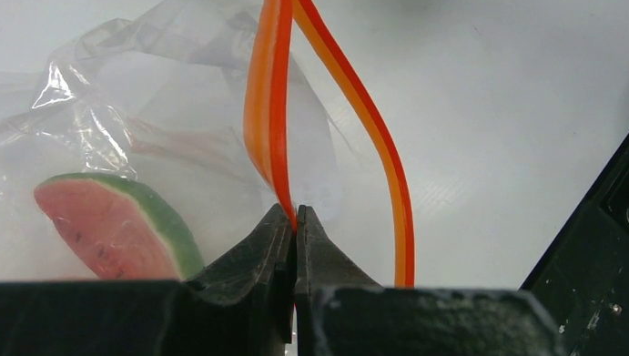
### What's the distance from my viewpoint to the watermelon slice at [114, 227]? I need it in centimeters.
27.9 cm

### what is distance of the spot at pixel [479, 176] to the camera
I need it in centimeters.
39.3 cm

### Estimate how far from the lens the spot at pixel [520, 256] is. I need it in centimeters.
38.0 cm

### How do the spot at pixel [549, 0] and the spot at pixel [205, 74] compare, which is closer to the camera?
The spot at pixel [205, 74]

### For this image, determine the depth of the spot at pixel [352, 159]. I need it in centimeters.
36.1 cm

